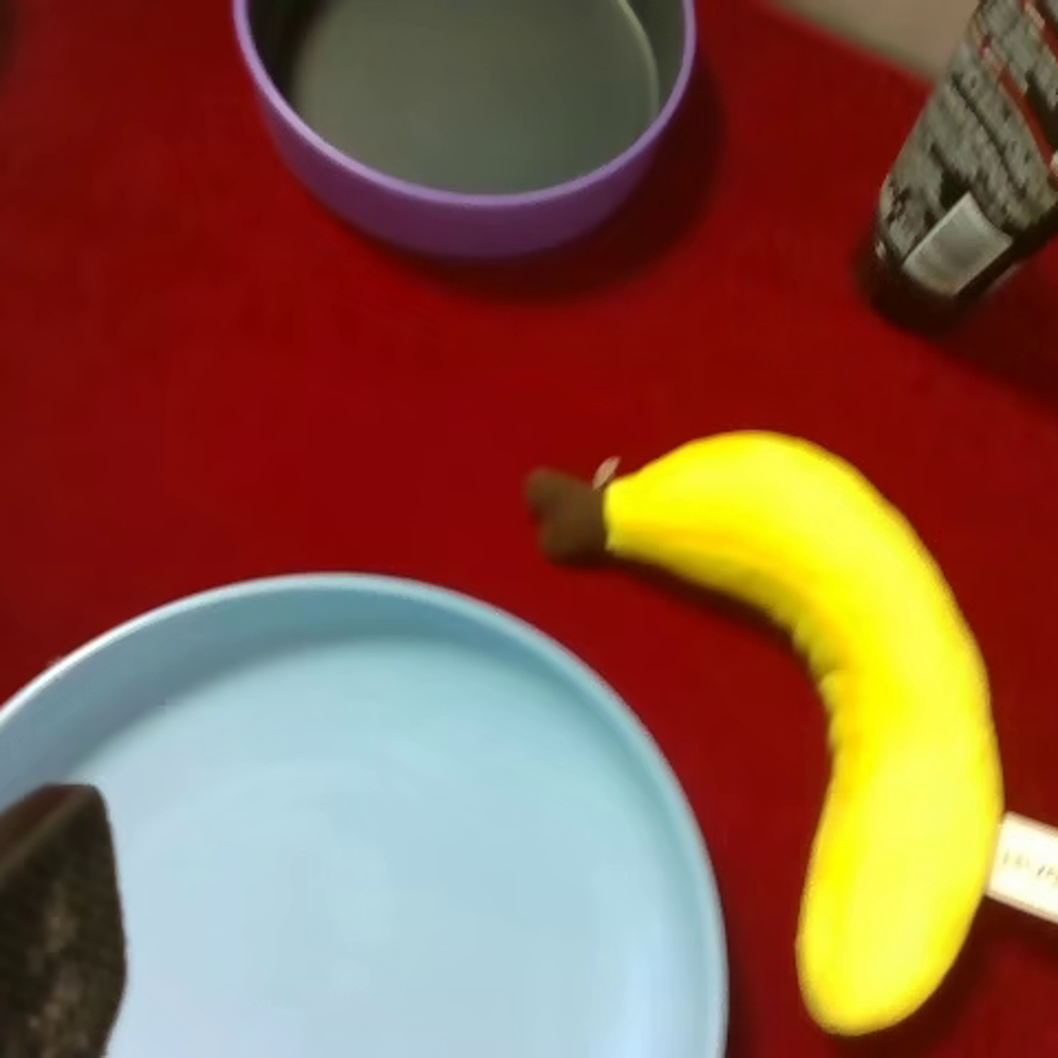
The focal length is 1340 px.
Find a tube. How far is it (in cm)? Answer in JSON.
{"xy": [1041, 122], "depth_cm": 36.8}
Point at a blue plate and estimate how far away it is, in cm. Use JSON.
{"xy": [404, 838], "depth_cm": 37.1}
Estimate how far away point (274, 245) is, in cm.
42.6
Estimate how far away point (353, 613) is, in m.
0.37
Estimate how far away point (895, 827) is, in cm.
35.5
